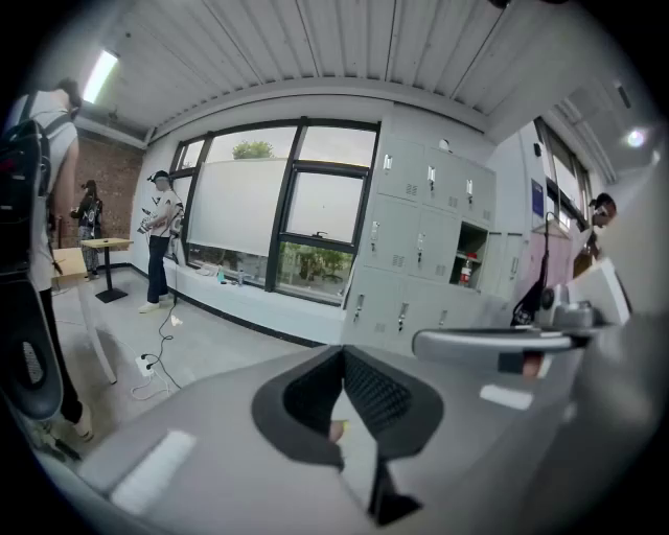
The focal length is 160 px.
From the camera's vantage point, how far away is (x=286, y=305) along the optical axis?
149.5 cm

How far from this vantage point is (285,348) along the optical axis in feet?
4.705

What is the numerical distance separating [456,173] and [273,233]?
1648mm

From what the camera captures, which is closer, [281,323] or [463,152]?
[463,152]

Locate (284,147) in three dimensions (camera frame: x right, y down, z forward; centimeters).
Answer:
(-56.5, -132.3, 144.3)

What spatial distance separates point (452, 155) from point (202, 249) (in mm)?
2732

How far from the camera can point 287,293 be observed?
67.12 inches

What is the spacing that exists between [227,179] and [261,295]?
145.0 cm

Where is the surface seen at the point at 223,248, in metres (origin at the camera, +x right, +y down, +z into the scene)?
(-1.360, -0.239, 1.657)

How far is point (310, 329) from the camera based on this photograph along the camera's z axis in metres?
1.486

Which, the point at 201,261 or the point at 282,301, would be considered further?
the point at 201,261

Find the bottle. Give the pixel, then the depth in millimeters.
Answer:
[464,273], 884 millimeters

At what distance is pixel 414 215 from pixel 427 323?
701 millimetres

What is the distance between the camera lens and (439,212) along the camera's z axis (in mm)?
843

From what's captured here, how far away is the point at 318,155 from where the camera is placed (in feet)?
4.723

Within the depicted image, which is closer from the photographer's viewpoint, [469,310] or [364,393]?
[364,393]

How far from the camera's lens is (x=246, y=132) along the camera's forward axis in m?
1.434

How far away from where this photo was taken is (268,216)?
5.115 feet
